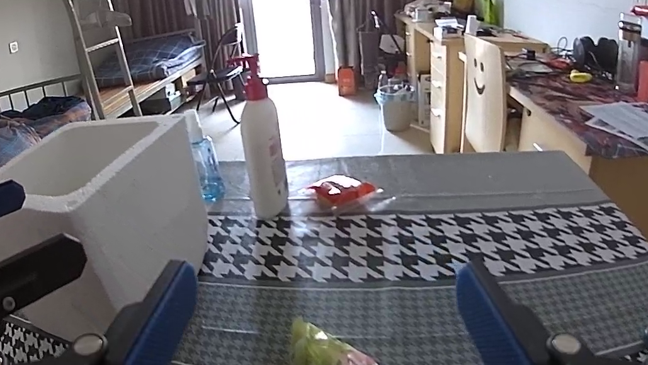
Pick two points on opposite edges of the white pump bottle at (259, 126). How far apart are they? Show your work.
Physical span ≈ 19.4 cm
Opposite edges: (249, 55), (273, 217)
Apparent span = √((273 − 249)² + (217 − 55)²) = 164 px
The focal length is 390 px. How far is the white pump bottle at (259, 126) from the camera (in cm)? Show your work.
Distance = focal length × physical span / apparent span = 390 × 19.4 / 164 = 46.1 cm
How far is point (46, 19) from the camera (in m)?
2.37
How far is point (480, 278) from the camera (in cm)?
9.9
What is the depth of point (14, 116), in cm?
173.4
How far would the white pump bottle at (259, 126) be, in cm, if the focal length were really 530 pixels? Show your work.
Distance = focal length × physical span / apparent span = 530 × 19.4 / 164 = 62.7 cm
